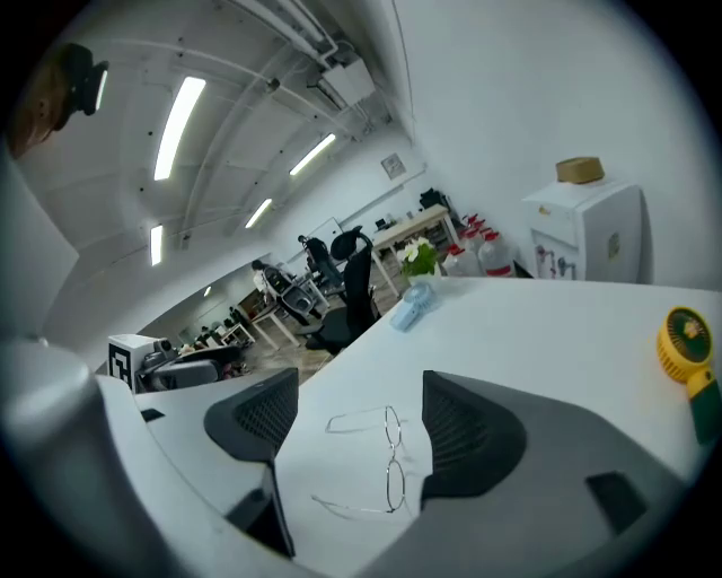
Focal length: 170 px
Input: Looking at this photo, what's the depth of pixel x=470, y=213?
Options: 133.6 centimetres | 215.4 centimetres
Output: 215.4 centimetres
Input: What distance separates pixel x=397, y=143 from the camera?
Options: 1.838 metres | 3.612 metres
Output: 3.612 metres
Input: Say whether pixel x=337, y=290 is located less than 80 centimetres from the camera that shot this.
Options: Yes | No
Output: No
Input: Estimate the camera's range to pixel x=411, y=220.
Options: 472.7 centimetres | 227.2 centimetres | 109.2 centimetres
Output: 227.2 centimetres
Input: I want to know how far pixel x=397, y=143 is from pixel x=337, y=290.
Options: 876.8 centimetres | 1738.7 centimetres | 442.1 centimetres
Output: 442.1 centimetres
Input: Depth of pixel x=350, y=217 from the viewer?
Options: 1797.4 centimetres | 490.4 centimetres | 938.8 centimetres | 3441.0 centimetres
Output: 490.4 centimetres
